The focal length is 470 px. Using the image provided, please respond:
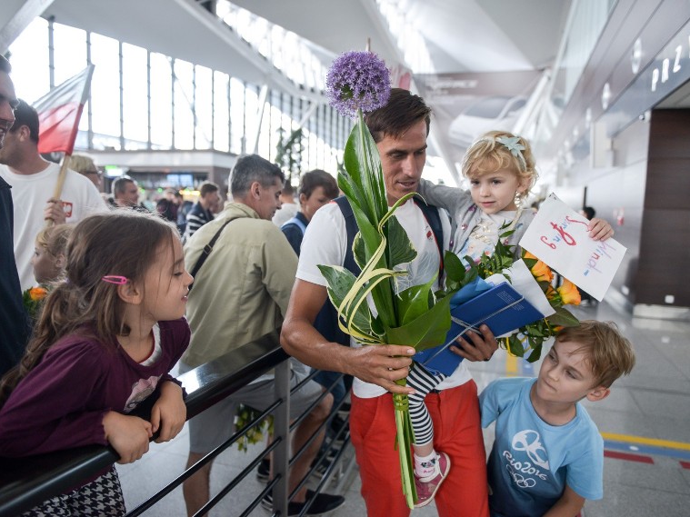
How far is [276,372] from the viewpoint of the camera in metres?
1.77

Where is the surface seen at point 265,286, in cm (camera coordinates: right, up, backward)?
(-41, -15, -242)

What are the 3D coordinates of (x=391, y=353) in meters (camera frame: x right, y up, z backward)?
(0.10, -0.21, -1.01)

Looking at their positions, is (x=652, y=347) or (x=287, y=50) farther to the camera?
(x=287, y=50)

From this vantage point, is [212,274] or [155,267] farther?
[212,274]

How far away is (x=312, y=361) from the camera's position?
4.29ft

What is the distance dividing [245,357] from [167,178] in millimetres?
20779

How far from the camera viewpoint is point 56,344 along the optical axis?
1116 mm

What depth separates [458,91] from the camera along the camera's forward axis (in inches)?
525

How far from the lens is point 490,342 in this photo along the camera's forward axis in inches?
54.9

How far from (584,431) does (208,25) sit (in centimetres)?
1725

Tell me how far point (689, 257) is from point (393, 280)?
7773 mm

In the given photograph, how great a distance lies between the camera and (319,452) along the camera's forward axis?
3.03 m

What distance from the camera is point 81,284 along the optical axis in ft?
4.04

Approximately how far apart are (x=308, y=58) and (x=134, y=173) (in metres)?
14.0

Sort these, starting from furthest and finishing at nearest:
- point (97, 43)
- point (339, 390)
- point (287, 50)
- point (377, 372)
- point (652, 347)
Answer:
point (287, 50) → point (97, 43) → point (652, 347) → point (339, 390) → point (377, 372)

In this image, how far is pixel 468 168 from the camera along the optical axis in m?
1.98

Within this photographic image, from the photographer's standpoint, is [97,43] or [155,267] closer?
[155,267]

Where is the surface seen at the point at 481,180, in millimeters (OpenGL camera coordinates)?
(575, 329, -1983)

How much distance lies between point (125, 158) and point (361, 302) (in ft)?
75.6

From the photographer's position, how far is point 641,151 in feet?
24.5

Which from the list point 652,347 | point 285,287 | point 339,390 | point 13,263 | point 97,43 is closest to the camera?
point 13,263

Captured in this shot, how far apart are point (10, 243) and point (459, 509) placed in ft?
6.26
